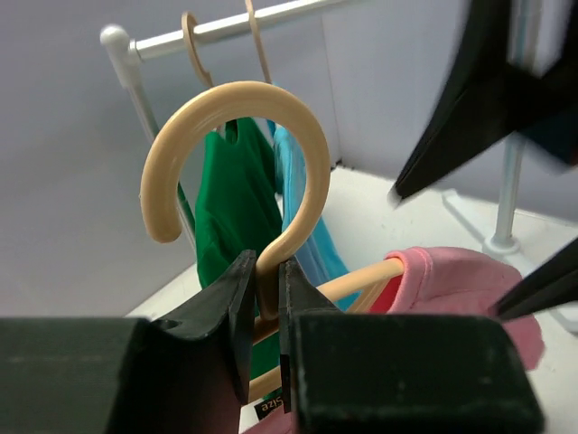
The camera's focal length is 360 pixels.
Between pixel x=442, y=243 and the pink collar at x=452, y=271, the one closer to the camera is the pink collar at x=452, y=271.
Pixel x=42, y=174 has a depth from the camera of 56 centimeters.
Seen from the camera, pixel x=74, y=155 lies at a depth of 58 centimeters.
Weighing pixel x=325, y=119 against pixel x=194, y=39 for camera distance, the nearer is pixel x=194, y=39.
